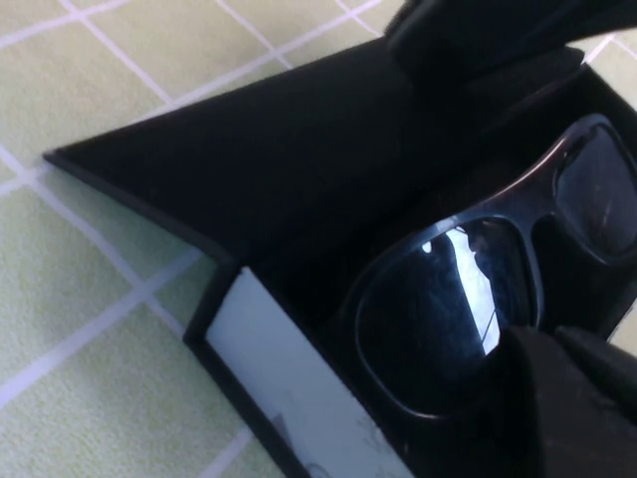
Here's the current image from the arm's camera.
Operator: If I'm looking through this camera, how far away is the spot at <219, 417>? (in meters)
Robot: 0.131 meters.
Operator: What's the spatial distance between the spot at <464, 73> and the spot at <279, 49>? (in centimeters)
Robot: 6.9 centimeters.
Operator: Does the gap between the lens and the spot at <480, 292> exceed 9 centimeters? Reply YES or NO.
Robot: YES.
